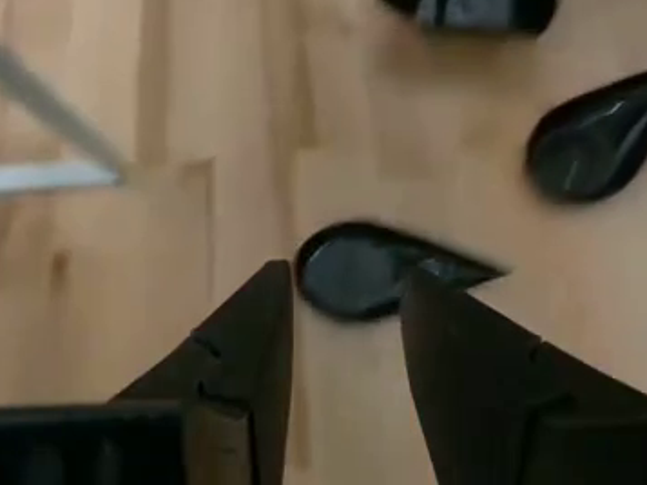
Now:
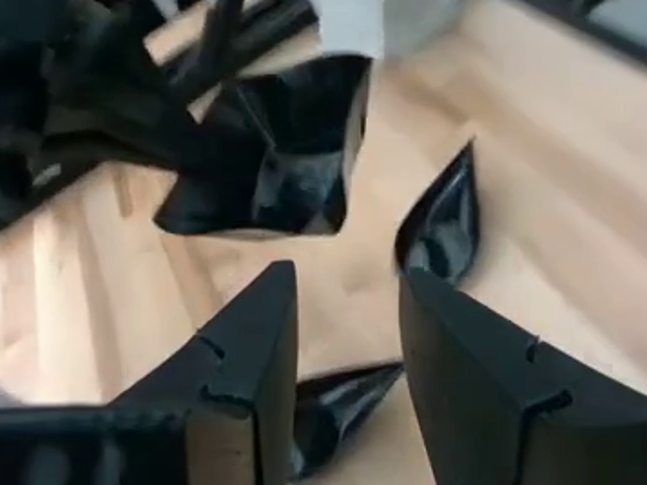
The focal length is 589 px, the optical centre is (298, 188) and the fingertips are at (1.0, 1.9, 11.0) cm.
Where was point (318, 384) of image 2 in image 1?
[402, 236]
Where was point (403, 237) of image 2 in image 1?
[545, 124]
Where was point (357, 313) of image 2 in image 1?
[463, 177]
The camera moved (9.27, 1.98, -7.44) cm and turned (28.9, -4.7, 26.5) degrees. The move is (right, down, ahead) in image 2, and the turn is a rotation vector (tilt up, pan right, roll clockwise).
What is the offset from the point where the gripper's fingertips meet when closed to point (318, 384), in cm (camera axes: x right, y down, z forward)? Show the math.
Match in image 1: (402, 236)
Lens distortion: small
With the camera's turn undone = (402, 236) rotated by (-28.9, 4.7, -26.5) degrees = (563, 490)
Disparity in x = 563 - 318 = 245 px
Pixels from centre = 563 - 298 = 265 px
Depth = (focal length * move right - pixels from centre * move ahead) / disparity = (589 * 9.27 - 265 * (-7.44)) / 245 = (5460.03 - (-1971.6)) / 245 = 7431.63 / 245 = 30.3 cm
Right of the camera = (x - centre x) * depth / focal length = (318 - 298) * 30.3 / 589 = 1.0 cm
Down from the camera = (y - centre y) * depth / focal length = (384 - 188) * 30.3 / 589 = 10.1 cm
From the fingertips = (right, down, depth) - fingertips = (1.0, 10.1, 30.3) - (1.0, 1.9, 11.0) = (0.0, 8.2, 19.3) cm
Between the fingers? no
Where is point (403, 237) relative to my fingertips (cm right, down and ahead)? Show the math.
Match in image 1: (545, 124)
Lens distortion: small
With the camera's turn undone = (545, 124) rotated by (-28.9, 4.7, -26.5) degrees = (622, 298)
Disparity in x = 622 - 403 = 219 px
Pixels from centre = 622 - 298 = 324 px
Depth = (focal length * move right - pixels from centre * move ahead) / disparity = (589 * 9.27 - 324 * (-7.44)) / 219 = (5460.03 - (-2410.56)) / 219 = 7870.59 / 219 = 35.9 cm
Right of the camera = (x - centre x) * depth / focal length = (403 - 298) * 35.9 / 589 = 6.4 cm
Down from the camera = (y - centre y) * depth / focal length = (237 - 188) * 35.9 / 589 = 3.0 cm
From the fingertips = (right, down, depth) - fingertips = (6.4, 3.0, 35.9) - (1.0, 1.9, 11.0) = (5.4, 1.1, 24.9) cm
Between the fingers? no
